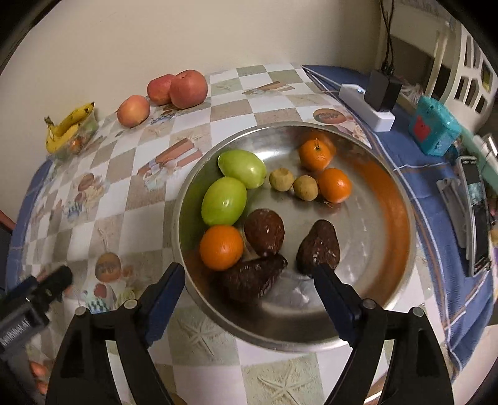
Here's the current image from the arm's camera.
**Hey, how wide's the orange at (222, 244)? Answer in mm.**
37mm

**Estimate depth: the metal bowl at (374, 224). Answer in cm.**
17.2cm

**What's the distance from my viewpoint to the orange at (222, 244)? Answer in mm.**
151mm

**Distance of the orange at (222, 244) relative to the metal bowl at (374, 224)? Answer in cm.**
15.8cm

